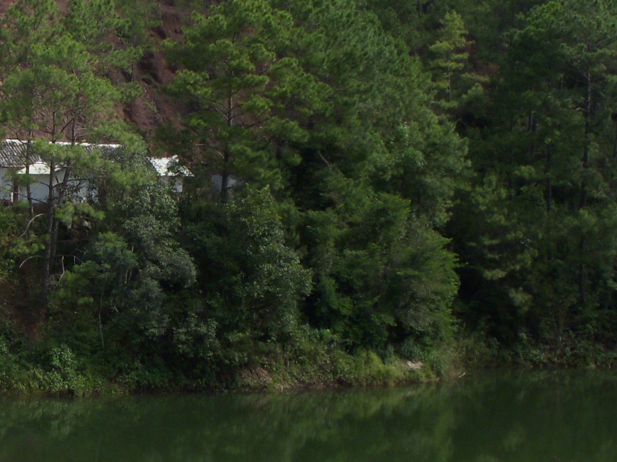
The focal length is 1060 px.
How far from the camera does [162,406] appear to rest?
98.3ft

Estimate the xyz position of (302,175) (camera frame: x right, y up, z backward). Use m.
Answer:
(-0.24, 1.92, -36.91)

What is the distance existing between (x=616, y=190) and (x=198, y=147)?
59.1 feet

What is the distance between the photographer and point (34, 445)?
23.9m

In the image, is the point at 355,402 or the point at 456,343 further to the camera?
the point at 456,343

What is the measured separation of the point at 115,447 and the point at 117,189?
985cm

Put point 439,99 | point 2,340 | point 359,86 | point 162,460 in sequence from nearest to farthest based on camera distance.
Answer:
point 162,460
point 2,340
point 359,86
point 439,99

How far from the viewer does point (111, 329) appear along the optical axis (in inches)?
1248

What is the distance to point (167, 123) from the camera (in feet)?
119

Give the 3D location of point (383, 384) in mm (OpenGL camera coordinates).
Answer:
(2420, -5071, -35455)

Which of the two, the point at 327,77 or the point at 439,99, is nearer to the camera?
the point at 327,77

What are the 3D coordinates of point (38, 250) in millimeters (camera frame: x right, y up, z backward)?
(-8250, -600, -31863)

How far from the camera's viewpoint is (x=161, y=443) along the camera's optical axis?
25527 mm

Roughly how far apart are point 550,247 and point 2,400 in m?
22.9

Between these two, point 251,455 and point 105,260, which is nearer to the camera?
point 251,455

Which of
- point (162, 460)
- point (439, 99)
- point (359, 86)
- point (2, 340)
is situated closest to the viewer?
point (162, 460)

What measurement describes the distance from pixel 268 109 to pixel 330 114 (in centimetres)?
261

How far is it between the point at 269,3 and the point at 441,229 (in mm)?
10974

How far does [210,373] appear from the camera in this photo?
32.6m

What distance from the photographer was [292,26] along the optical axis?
117 feet

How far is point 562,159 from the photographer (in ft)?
140

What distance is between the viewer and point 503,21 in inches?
1877

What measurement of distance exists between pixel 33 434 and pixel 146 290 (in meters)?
6.95
